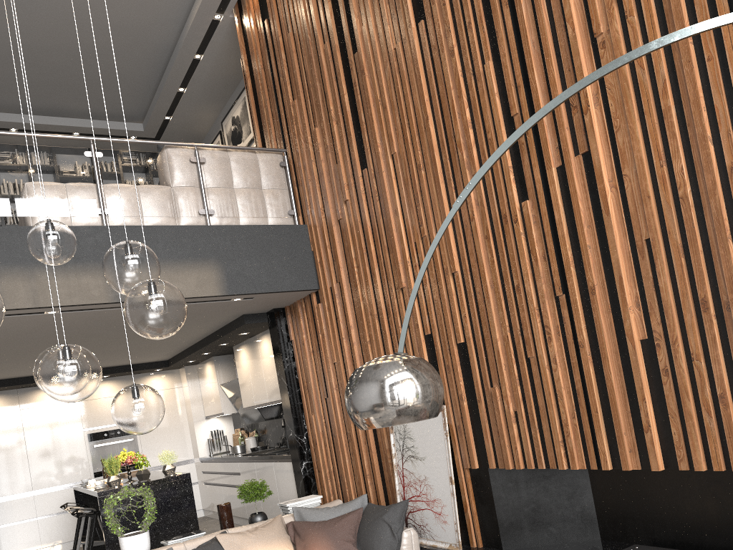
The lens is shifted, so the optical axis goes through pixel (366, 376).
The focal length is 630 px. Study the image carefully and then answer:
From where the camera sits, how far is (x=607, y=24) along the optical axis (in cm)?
294

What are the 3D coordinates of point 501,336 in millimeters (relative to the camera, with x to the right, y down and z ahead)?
(821, -248, 3813)

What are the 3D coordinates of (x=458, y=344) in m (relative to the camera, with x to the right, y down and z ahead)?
(0.61, -0.21, 4.18)

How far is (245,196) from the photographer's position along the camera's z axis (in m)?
5.53

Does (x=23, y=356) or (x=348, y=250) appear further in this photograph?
(x=23, y=356)

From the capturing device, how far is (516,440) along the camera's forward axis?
12.5 feet

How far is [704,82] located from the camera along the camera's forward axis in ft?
8.59

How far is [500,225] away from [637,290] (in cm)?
100

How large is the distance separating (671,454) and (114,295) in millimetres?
3963

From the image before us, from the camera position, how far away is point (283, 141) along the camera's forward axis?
593 centimetres

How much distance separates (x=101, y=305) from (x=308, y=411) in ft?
7.29

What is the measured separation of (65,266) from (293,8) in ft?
9.78

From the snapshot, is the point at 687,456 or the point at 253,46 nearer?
the point at 687,456

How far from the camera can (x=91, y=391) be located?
2.53 m

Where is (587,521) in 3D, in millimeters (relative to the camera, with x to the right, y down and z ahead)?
(1397, 915, 3964)

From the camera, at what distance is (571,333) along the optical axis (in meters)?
3.35

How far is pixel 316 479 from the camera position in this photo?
6.28 metres

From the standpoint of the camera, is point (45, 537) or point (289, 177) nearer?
point (289, 177)

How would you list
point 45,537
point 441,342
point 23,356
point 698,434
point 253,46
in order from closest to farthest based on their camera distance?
point 698,434 < point 441,342 < point 253,46 < point 23,356 < point 45,537

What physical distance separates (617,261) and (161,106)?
6.97 meters

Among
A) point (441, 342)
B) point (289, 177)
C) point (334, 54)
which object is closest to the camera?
point (441, 342)

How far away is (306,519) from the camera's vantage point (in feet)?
15.6

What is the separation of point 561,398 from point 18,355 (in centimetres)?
555
